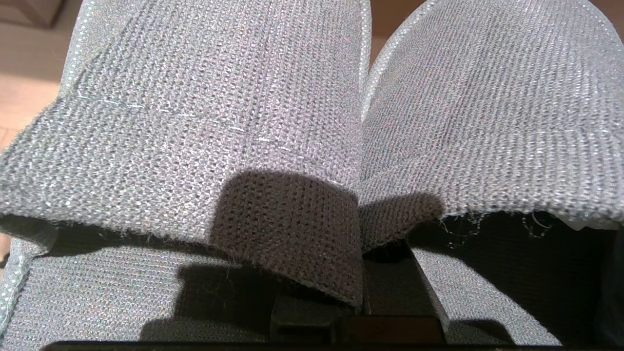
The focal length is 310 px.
- the point at (43, 50) observed depth: 27.0 inches
- depth reading for the point at (34, 68): 26.6 inches
- spatial distance the point at (43, 50) to the point at (34, 68): 1.8 inches
